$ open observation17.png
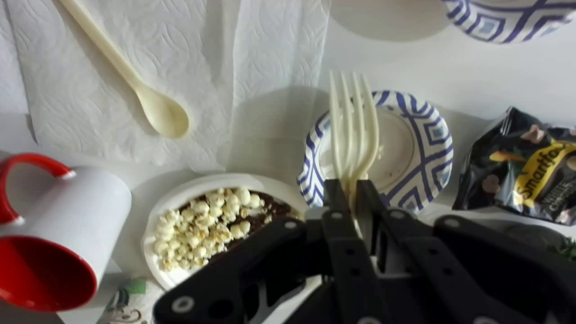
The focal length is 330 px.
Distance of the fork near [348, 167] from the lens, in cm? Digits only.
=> 16.9
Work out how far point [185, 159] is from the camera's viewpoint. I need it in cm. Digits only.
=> 34.2
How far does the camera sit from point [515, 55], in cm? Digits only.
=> 30.8
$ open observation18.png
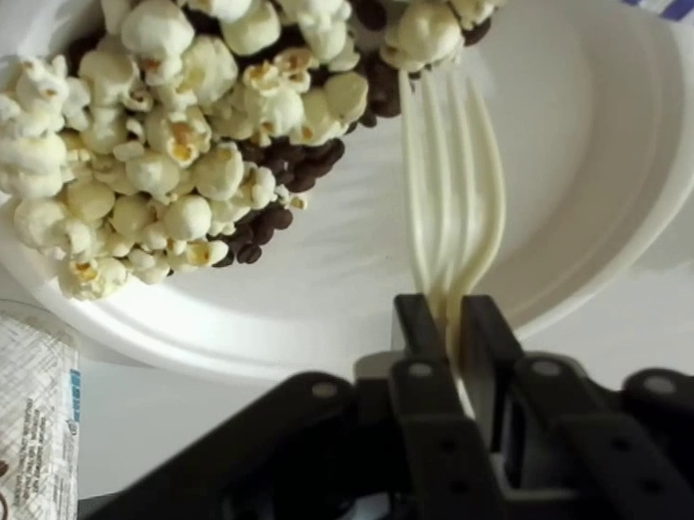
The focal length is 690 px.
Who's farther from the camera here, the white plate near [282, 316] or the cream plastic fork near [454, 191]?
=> white plate
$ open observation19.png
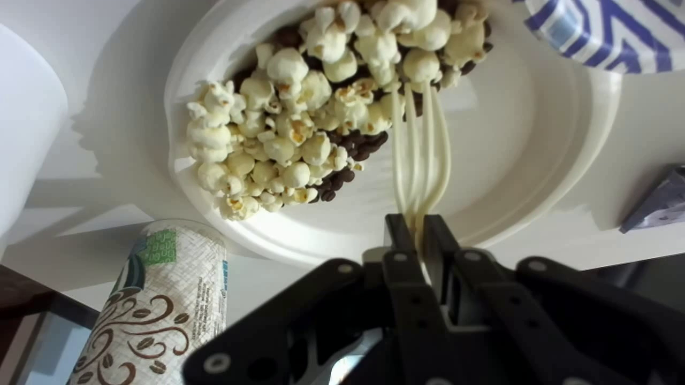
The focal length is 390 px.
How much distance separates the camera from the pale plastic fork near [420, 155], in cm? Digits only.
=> 17.0
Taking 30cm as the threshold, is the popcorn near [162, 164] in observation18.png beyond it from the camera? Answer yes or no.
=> No.
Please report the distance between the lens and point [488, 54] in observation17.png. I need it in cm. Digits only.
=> 30.6
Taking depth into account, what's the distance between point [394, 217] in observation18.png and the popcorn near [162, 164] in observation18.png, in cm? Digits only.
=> 9.4
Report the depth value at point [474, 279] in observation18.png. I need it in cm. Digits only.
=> 16.9
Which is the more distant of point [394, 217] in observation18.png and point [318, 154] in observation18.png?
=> point [394, 217] in observation18.png
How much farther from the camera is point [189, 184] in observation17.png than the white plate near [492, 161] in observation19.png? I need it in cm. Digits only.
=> 11.8
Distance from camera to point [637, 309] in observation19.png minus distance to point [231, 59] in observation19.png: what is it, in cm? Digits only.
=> -5.2
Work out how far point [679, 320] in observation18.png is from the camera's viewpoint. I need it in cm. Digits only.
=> 32.3
